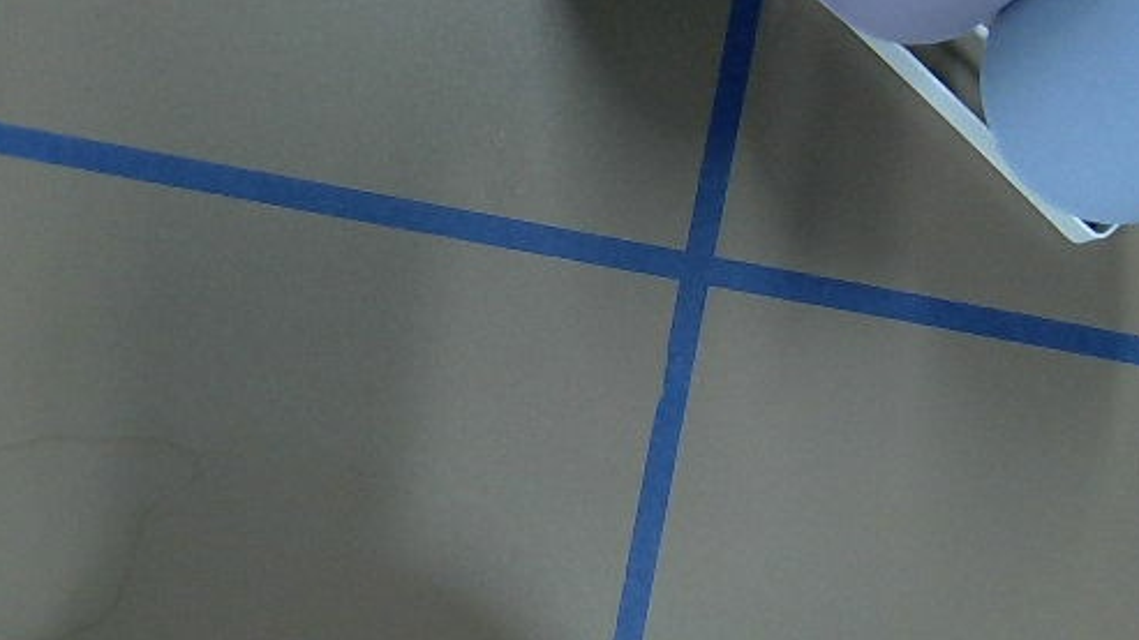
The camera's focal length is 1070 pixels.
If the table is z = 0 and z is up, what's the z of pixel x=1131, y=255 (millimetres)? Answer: 0
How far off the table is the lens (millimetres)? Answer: 363
